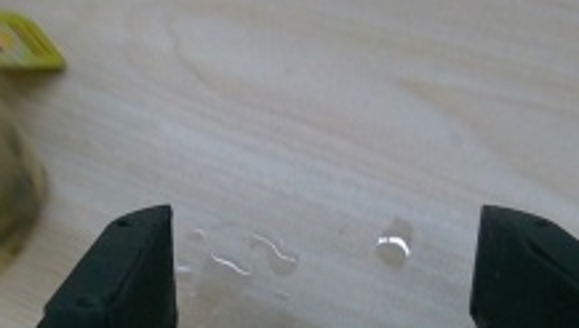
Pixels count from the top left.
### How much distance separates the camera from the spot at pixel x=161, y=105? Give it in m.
0.155

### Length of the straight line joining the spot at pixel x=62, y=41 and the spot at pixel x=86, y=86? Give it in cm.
2.0

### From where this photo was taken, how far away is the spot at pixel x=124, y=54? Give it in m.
0.165

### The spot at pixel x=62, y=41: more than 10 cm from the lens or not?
yes

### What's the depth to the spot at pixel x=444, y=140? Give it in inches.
5.7

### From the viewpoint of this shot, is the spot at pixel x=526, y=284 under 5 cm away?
no

